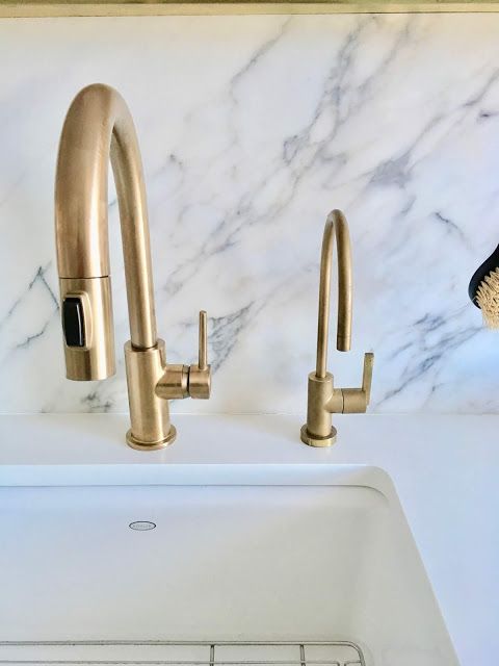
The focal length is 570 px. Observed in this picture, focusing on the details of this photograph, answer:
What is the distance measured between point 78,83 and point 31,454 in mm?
397

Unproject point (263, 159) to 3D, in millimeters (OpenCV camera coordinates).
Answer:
(15, -184, 603)

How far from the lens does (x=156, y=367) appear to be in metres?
0.58

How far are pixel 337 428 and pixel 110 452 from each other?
0.26m

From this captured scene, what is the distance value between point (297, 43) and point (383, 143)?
132mm

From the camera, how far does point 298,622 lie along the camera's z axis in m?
0.63

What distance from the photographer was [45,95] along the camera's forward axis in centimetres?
58

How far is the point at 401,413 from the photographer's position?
28.0 inches

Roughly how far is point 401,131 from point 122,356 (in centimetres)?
40

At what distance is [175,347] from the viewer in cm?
68

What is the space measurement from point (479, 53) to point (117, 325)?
0.48 m

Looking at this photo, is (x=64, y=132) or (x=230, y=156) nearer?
(x=64, y=132)

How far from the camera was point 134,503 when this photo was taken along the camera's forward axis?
61 centimetres

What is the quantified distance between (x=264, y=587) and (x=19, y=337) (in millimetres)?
401

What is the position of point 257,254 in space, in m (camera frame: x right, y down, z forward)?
(0.01, -0.09, 0.64)

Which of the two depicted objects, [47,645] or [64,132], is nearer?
[64,132]

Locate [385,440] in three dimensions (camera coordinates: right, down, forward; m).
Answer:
(0.16, 0.12, 0.65)

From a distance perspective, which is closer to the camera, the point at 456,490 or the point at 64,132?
the point at 64,132

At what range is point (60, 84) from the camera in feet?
1.90

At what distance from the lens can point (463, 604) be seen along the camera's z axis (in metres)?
0.43

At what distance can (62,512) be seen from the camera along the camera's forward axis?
61cm
